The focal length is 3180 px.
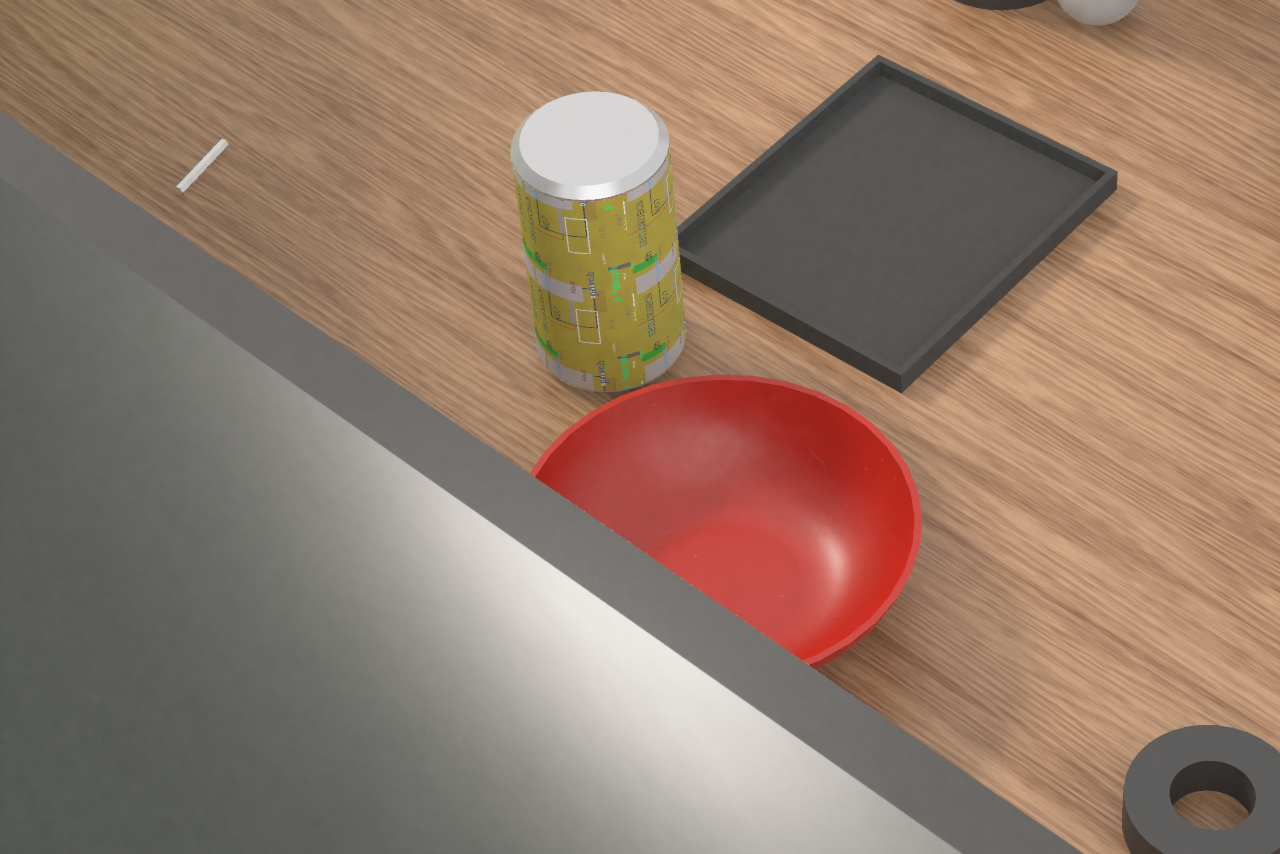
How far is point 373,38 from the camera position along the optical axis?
5.113 ft

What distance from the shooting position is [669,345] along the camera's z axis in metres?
1.377

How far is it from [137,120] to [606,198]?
330mm

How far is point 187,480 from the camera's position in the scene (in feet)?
3.414

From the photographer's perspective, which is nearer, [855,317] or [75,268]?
[75,268]

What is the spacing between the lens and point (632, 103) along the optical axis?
4.356 ft

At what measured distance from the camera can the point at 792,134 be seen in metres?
1.472

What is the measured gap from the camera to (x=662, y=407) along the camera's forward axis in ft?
4.357

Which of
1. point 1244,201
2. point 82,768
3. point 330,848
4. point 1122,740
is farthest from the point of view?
point 1244,201

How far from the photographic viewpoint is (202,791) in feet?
4.012

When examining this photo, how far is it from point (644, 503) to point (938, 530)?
4.82 inches

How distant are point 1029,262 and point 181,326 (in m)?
0.544

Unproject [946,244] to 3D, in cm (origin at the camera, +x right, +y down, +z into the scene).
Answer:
(13.7, -8.2, 142.7)

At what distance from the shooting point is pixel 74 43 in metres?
1.572

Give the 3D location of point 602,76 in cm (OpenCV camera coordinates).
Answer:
(-1.8, -16.8, 152.7)

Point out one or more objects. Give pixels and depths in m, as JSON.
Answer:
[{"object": "can", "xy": [600, 240], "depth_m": 1.312}]

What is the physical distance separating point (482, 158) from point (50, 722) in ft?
1.145

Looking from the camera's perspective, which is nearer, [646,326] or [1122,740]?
[1122,740]
